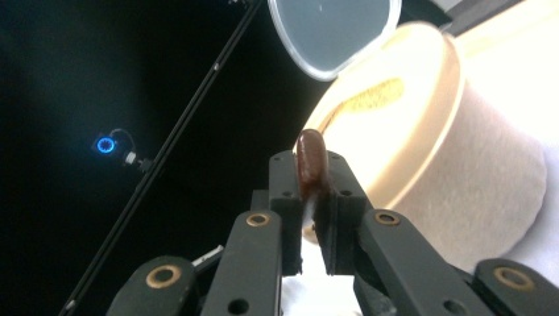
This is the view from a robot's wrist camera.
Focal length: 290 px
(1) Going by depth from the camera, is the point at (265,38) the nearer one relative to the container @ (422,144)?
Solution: Nope.
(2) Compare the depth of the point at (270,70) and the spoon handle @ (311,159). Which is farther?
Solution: The point at (270,70).
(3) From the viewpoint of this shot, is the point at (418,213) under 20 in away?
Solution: Yep.
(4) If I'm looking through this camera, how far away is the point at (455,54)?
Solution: 7.2 in.
